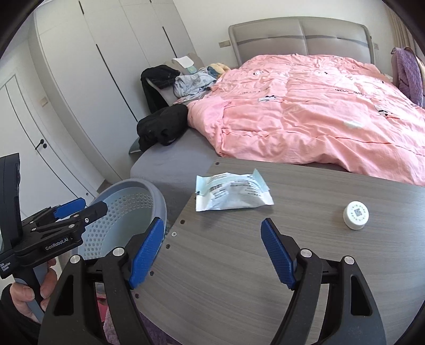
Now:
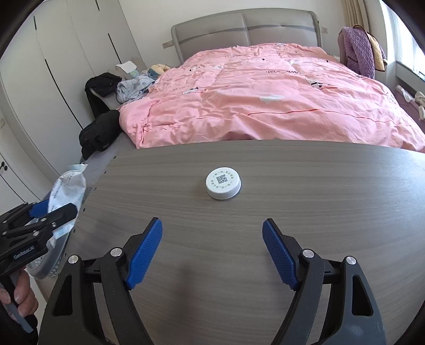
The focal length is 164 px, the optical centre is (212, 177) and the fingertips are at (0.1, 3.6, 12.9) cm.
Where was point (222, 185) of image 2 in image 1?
[359, 218]
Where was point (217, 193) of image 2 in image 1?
[355, 224]
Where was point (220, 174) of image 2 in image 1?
[356, 207]
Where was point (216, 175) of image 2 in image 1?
[353, 208]
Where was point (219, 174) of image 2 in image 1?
[355, 207]
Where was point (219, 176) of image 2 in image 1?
[356, 209]
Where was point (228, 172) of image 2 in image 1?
[361, 206]
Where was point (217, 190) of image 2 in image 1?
[356, 222]
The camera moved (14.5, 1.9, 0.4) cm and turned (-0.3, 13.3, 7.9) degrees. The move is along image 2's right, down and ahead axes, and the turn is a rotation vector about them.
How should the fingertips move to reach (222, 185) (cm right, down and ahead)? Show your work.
Match in image 1: (359, 218)
Lens distortion: too large to triangulate
Depth ≈ 17.7 cm
Right of the camera = (x − centre x) × depth ÷ focal length = (222 − 212) × 17.7 ÷ 164 = 1.1 cm
Down from the camera = (y − centre y) × depth ÷ focal length = (185 − 177) × 17.7 ÷ 164 = 0.9 cm
Offset = (right, down, depth) − fingertips = (1.1, 0.9, 17.7) − (0.1, 3.6, 12.9) = (1.0, -2.7, 4.8) cm
Would the fingertips close on that exact spot? no
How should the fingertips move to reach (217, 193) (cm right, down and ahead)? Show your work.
Match in image 1: (355, 224)
Lens distortion: too large to triangulate
Depth ≈ 17.4 cm
Right of the camera = (x − centre x) × depth ÷ focal length = (217 − 212) × 17.4 ÷ 164 = 0.5 cm
Down from the camera = (y − centre y) × depth ÷ focal length = (193 − 177) × 17.4 ÷ 164 = 1.7 cm
Offset = (right, down, depth) − fingertips = (0.5, 1.7, 17.4) − (0.1, 3.6, 12.9) = (0.4, -1.9, 4.5) cm
Would the fingertips close on that exact spot? no
